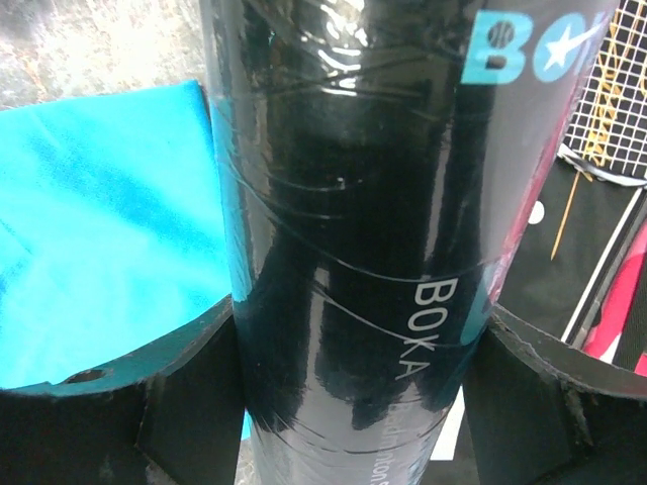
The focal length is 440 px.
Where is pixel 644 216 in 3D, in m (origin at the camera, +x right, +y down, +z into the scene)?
(0.237, -0.019, 0.301)

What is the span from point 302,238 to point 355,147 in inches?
0.75

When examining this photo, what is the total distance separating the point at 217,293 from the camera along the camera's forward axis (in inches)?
10.77

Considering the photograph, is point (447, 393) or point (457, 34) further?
point (447, 393)

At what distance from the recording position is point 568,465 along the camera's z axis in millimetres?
62

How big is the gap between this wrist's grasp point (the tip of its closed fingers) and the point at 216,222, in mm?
148

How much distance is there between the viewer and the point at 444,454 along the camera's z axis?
316 mm

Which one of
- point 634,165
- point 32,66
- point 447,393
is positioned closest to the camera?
point 447,393

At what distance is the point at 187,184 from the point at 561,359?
23.2 cm

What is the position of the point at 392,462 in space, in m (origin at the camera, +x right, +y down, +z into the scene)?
(0.018, 0.057, 0.112)

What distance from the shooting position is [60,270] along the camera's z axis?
258mm

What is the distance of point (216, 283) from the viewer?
0.273 m

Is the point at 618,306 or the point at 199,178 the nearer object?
the point at 199,178

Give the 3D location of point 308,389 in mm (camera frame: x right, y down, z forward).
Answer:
(-3, 32, 97)

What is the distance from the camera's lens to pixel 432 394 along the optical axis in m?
0.100

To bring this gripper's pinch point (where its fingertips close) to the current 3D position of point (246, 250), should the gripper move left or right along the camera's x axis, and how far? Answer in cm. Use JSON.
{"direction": "left", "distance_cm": 2.6}

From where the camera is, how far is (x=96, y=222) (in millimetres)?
254

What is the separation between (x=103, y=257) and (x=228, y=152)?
0.214 metres

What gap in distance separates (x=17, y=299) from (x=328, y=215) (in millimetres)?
257

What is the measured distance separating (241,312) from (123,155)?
0.637 feet

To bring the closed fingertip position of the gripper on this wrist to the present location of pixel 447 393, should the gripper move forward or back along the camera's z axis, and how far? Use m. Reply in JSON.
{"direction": "back", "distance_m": 0.044}

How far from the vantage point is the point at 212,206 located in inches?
10.69

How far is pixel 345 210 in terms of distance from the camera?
0.068 metres

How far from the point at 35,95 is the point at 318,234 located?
10.27 inches

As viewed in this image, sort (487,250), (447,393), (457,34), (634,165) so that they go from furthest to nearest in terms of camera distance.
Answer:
(634,165)
(447,393)
(487,250)
(457,34)

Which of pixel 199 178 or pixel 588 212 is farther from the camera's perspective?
pixel 588 212

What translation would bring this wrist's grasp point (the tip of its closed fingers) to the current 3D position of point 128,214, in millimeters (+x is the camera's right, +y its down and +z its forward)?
(-121, -33, 109)
